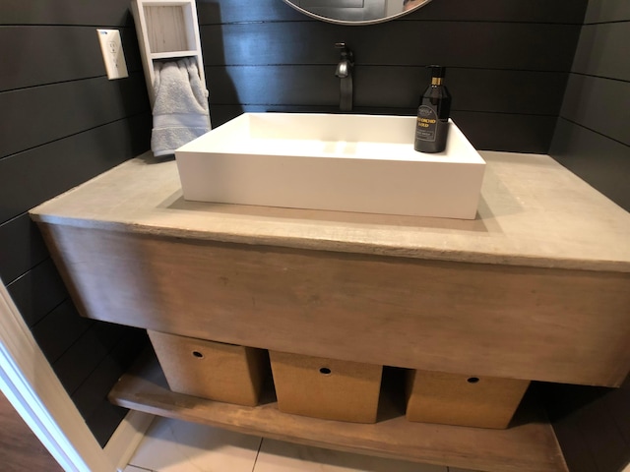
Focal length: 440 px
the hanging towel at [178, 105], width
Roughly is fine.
139 mm wide.

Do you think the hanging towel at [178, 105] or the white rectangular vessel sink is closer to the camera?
The closer one is the white rectangular vessel sink.

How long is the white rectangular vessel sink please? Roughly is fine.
Around 634 mm, longest side.

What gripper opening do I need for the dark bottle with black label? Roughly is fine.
I'd estimate 69 mm.

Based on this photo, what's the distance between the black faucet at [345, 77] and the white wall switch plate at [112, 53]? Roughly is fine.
~580 mm

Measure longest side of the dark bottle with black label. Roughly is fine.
I make the dark bottle with black label about 193 mm.

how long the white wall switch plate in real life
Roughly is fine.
124 mm.

